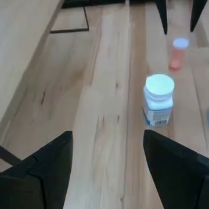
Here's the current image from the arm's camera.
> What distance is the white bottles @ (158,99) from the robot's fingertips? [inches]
6.9 in
